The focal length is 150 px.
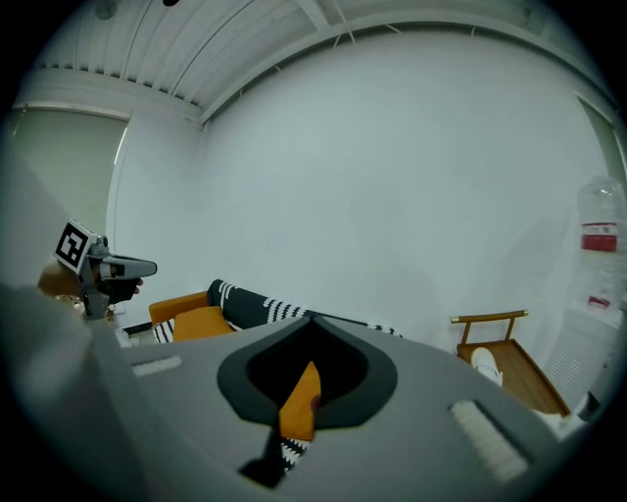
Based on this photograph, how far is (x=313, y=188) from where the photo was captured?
0.783 m

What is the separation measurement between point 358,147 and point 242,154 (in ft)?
3.247

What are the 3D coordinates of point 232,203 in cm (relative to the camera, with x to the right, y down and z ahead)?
(-68.7, -35.9, 114.2)

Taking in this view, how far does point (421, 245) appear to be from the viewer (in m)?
0.551

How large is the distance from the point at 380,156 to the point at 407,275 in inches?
22.15

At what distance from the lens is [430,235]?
531 millimetres

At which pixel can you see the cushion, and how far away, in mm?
(201, 321), 832 mm

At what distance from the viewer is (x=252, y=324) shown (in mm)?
919

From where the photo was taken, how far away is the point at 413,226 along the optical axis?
563 mm

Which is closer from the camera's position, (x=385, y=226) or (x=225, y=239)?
(x=385, y=226)

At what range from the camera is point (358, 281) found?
2.262ft

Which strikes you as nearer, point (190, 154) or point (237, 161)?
point (237, 161)

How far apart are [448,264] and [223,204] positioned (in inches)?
63.83

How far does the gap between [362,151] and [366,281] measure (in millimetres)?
641

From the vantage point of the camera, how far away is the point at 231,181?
1.154 meters

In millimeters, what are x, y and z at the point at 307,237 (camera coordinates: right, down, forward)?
(-36, -45, 815)

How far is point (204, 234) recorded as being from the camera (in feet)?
4.549

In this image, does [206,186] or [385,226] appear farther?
[206,186]
